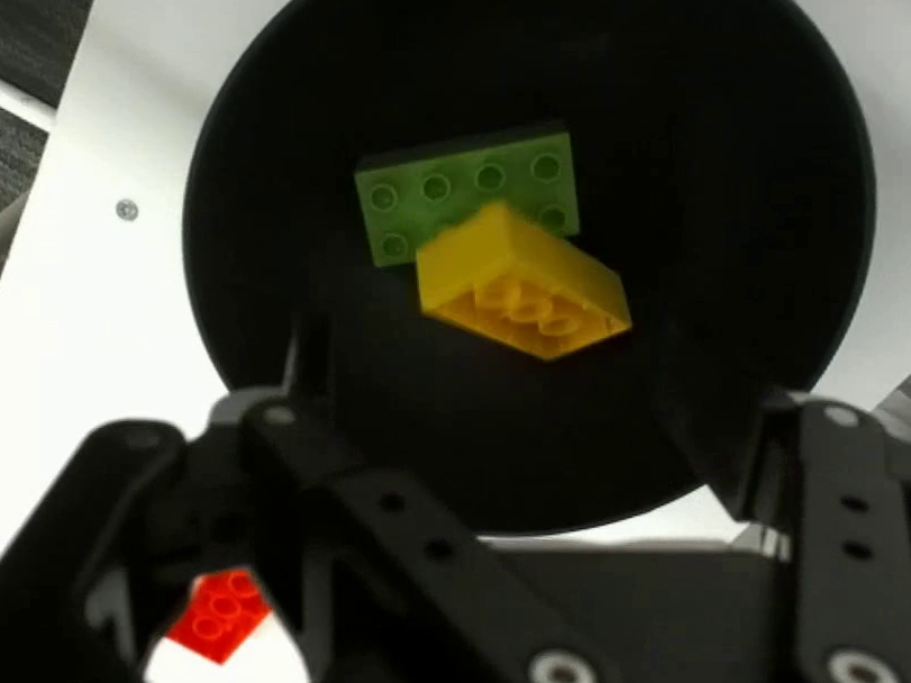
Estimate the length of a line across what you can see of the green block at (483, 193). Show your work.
Physical span ≈ 6.3 cm
Opposite edges: (362, 213), (574, 179)
Span in pixels = sqrt((574 - 362)^2 + (213 - 179)^2) = 215 px
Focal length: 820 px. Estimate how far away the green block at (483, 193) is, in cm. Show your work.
Distance from the camera = focal length * physical span / span in pixels = 820 * 6.3 / 215 = 24.0 cm
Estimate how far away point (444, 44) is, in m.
0.239
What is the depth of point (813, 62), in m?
0.182
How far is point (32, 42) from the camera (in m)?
1.102
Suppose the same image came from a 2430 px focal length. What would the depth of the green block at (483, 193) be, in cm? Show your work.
Distance from the camera = focal length * physical span / span in pixels = 2430 * 6.3 / 215 = 71.2 cm
